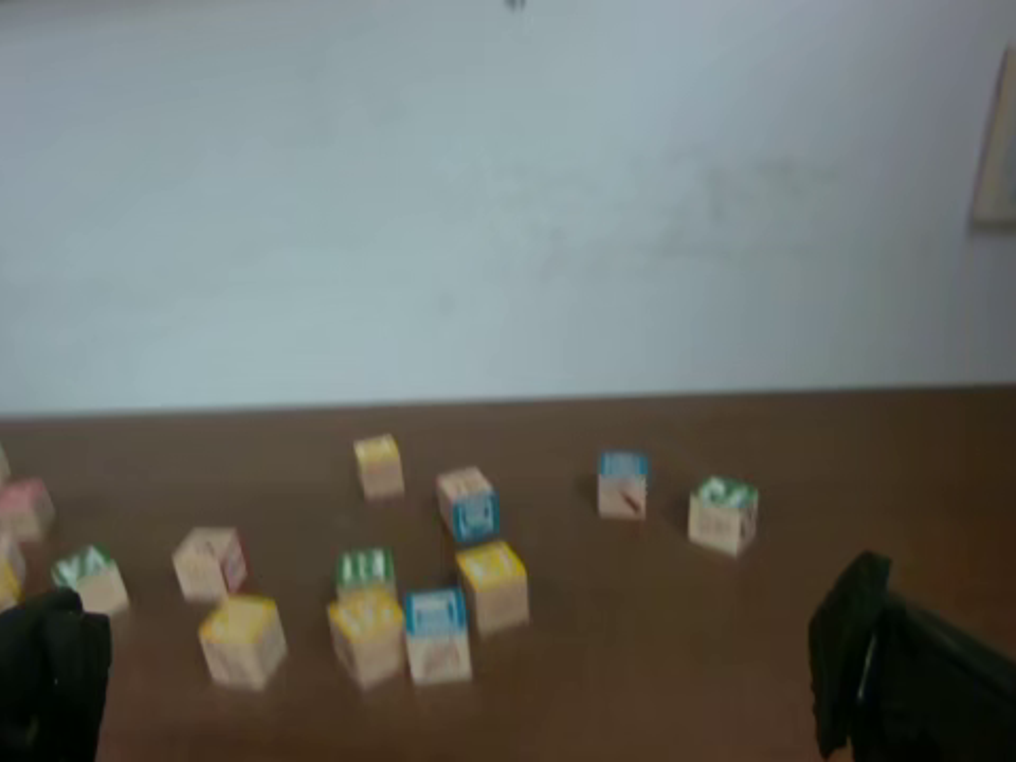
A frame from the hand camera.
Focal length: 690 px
Query: How wide does the hand have to open to take the wooden letter block located at 720,530? Answer in centimeters. Tell me briefly.
Result: My estimate is 3.9cm.
